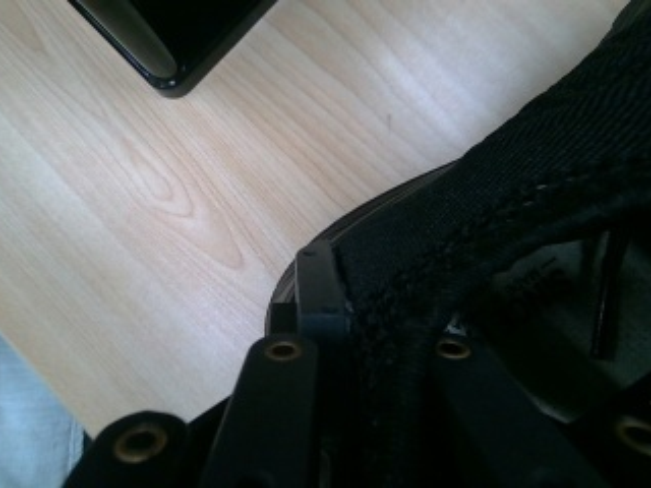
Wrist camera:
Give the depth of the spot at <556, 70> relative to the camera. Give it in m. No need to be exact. approximately 0.22 meters
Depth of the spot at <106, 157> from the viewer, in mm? approximately 223 millimeters
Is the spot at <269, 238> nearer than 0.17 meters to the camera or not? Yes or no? no
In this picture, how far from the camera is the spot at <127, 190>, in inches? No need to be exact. approximately 9 inches
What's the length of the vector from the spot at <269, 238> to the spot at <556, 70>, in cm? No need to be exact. approximately 16 centimeters
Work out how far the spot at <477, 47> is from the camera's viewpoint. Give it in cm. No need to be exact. approximately 22 centimeters
